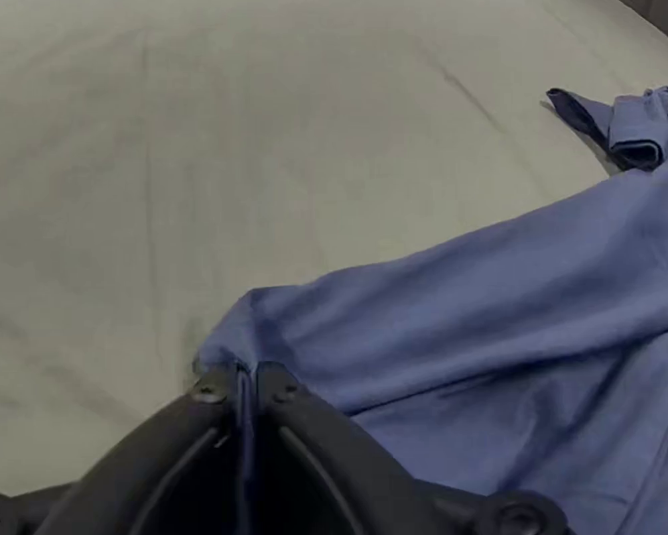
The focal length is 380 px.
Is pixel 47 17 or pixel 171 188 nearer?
pixel 171 188

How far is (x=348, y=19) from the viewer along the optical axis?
11.00 inches

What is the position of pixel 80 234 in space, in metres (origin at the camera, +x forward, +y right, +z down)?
(0.135, -0.106, -0.011)

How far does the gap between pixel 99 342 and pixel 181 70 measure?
182 millimetres

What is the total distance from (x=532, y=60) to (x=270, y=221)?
12.26 inches

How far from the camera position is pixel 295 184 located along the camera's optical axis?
0.169 m

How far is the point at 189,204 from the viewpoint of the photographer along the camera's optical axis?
0.154 m

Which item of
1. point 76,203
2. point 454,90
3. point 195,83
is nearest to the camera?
point 76,203

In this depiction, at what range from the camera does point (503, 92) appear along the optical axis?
25.0cm

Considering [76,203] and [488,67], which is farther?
[488,67]

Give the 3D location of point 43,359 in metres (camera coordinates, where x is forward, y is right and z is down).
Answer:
(0.107, -0.100, 0.038)

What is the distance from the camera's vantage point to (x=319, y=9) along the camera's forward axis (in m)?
0.287

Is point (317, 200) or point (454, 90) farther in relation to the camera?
point (454, 90)

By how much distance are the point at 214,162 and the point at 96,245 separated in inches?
2.68

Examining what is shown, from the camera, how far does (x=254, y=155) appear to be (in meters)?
0.175

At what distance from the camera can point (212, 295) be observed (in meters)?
0.134

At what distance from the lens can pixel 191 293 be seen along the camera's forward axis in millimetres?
133

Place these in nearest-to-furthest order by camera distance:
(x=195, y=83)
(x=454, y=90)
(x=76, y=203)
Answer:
(x=76, y=203) < (x=195, y=83) < (x=454, y=90)

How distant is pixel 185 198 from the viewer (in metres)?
0.155

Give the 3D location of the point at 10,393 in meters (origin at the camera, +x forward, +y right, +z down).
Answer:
(0.097, -0.109, 0.051)

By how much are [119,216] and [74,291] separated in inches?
1.55

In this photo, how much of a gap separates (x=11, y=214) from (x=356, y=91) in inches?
8.12
